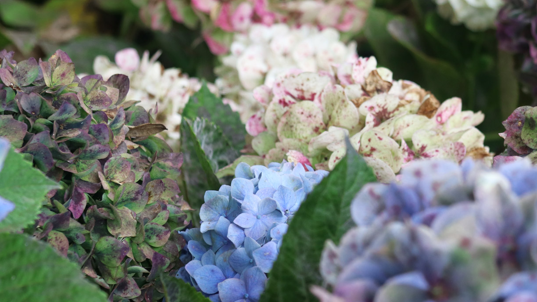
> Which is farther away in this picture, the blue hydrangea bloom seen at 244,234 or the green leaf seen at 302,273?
blue hydrangea bloom
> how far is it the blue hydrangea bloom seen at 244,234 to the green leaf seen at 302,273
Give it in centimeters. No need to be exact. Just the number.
9
